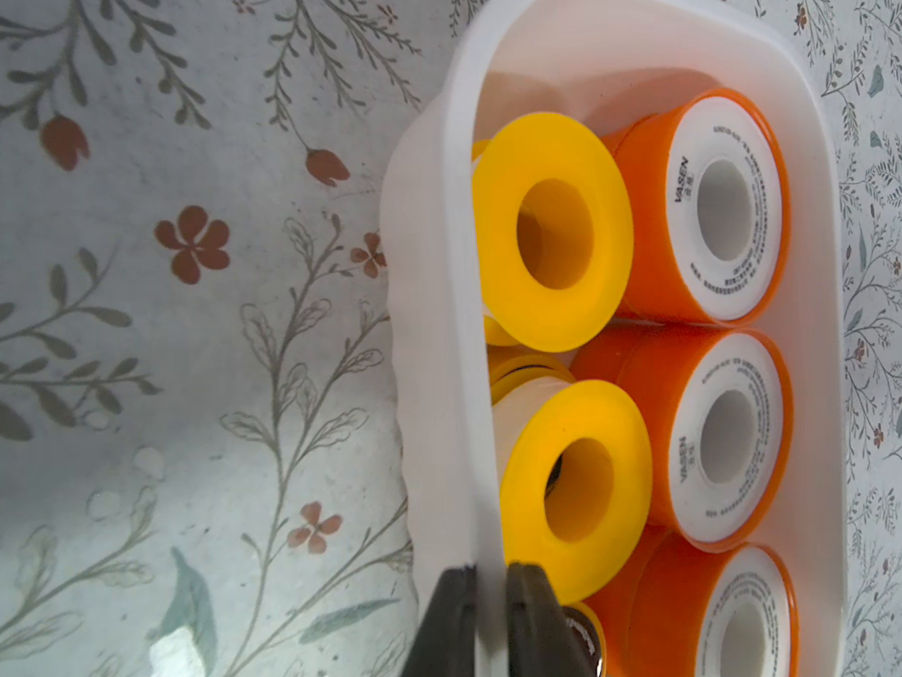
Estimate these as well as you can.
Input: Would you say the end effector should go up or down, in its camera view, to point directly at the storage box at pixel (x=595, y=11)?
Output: Up
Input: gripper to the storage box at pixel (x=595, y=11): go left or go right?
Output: Right
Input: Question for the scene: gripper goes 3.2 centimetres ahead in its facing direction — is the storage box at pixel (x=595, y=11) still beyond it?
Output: Yes
